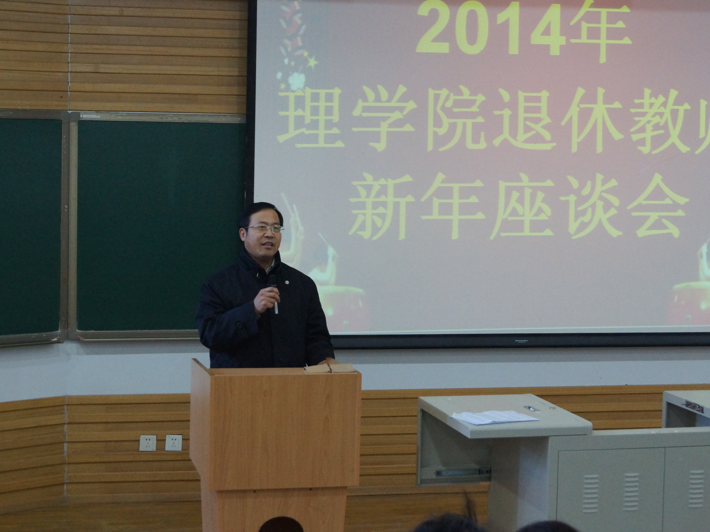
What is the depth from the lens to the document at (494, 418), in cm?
639.6
